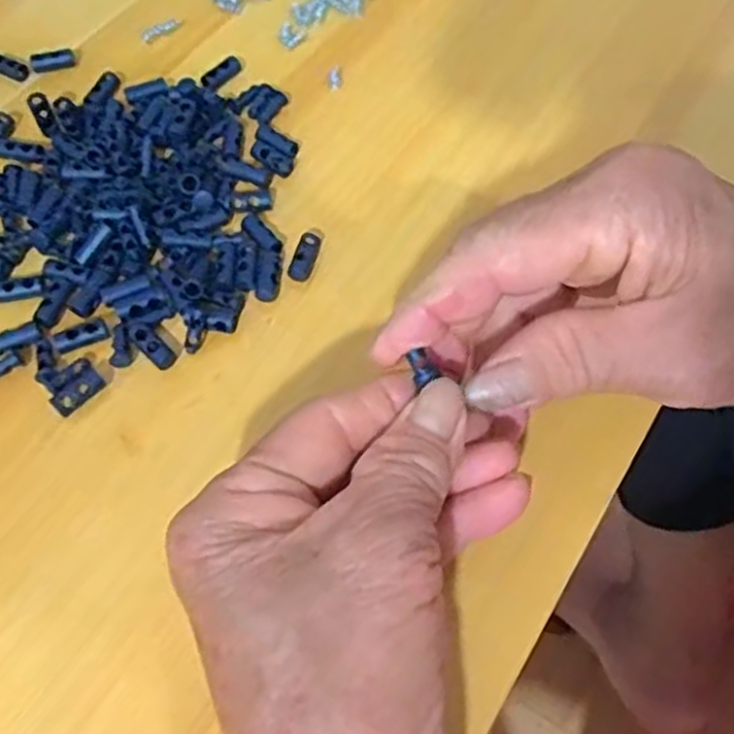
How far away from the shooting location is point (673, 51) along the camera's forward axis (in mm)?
351

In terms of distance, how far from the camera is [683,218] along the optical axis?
19.2 cm

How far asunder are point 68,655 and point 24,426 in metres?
0.080

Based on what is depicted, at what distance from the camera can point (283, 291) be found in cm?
29.2

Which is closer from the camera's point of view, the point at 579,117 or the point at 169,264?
the point at 169,264

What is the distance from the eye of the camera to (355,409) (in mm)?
212

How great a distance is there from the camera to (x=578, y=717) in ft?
2.241

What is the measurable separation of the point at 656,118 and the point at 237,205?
0.184 meters

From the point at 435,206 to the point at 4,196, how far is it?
172 millimetres

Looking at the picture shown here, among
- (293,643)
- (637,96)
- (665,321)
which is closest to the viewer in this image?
(293,643)

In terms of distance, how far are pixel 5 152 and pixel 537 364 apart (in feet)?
0.795

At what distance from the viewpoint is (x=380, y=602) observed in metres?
0.166

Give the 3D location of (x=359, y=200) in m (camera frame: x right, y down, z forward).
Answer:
(-0.003, -0.066, 0.310)

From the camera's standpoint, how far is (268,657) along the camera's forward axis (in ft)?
0.544

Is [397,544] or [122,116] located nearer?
[397,544]

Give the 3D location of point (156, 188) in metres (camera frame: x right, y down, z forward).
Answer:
(-0.084, -0.071, 0.310)

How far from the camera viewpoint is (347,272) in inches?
11.53

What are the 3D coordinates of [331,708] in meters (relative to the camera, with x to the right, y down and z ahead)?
(-0.007, 0.069, 0.157)

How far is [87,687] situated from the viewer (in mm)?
228

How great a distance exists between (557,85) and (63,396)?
0.784ft

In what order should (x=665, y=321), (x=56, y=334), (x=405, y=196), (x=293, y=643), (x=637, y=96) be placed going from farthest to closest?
(x=637, y=96)
(x=405, y=196)
(x=56, y=334)
(x=665, y=321)
(x=293, y=643)

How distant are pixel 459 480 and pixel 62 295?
0.536 feet

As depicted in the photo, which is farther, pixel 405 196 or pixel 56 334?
pixel 405 196
